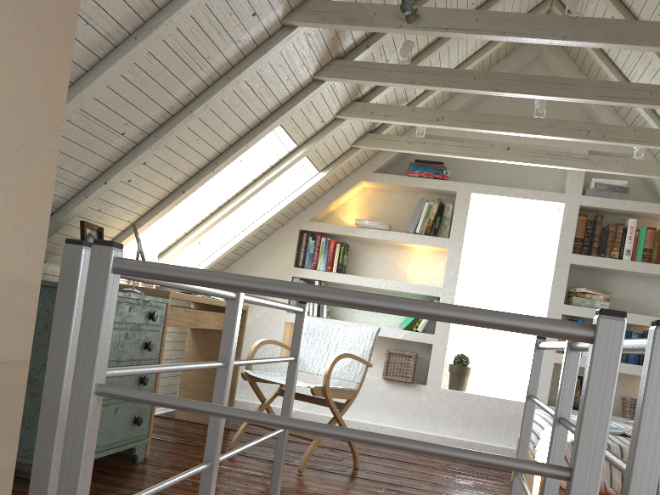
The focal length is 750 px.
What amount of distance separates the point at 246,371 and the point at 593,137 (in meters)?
2.14

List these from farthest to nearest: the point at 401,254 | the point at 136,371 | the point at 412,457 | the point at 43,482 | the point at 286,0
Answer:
the point at 401,254, the point at 412,457, the point at 286,0, the point at 136,371, the point at 43,482

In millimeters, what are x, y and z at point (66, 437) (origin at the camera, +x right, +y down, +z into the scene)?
(-353, 254, 970)

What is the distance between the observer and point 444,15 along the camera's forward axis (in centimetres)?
286

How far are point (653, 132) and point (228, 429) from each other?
2.95 meters

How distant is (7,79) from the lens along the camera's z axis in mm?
1774

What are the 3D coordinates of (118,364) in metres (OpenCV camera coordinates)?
(-0.87, 0.48, 3.02)

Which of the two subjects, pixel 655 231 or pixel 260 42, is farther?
pixel 655 231

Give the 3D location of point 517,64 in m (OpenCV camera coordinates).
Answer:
(1.24, -1.20, 5.18)

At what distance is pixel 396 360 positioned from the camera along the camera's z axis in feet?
16.4

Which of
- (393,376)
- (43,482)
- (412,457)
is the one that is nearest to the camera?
(43,482)

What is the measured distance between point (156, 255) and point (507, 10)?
2406 mm

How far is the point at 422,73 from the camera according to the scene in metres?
3.47

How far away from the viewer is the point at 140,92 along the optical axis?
277cm

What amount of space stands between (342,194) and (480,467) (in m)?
2.05

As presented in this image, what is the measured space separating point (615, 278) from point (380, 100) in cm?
204

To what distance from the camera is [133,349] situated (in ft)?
10.2

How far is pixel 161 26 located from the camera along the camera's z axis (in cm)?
246

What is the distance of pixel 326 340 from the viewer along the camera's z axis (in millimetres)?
4283

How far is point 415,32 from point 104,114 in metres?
1.18

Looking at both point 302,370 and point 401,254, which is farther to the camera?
point 401,254

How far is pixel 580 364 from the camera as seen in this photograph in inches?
190

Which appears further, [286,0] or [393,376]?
[393,376]
